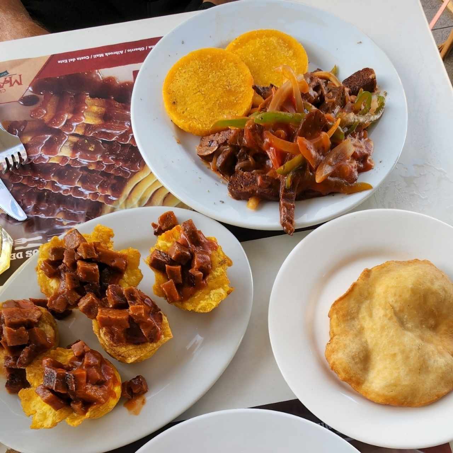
<question>Check whether the distance from the camera to the yellow corn tortilla at x=206, y=89 exceeds 41 inches. Return a boolean.</question>
<answer>false</answer>
<question>From the camera, how far is the diced sausage topping at x=81, y=274 (inches)?</question>
<answer>18.4 inches from the camera.</answer>
<question>Of the diced meat in red sauce at x=184, y=263 and pixel x=147, y=115, which has the smaller depth?</question>
<answer>The diced meat in red sauce at x=184, y=263, it seems.</answer>
<question>Camera distance of the fried corn tortilla at x=91, y=237 (inches)?</question>
<answer>I'd estimate 19.5 inches.</answer>
<question>What depth does the camera see the green bell pepper strip at x=278, y=118 at (inches)?</question>
<answer>21.1 inches or so.</answer>
